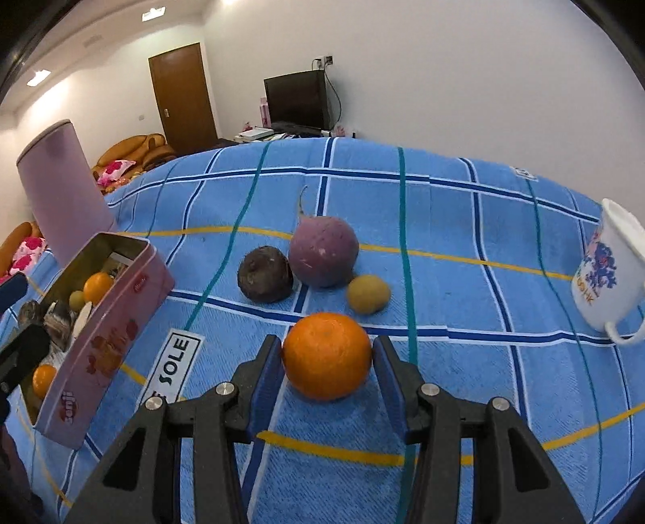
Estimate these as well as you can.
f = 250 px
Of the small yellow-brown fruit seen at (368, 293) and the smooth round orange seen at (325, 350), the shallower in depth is the smooth round orange.
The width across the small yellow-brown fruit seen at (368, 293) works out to 2.7cm.
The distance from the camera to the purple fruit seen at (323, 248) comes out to 15.3cm.
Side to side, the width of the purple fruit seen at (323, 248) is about 4.5cm.
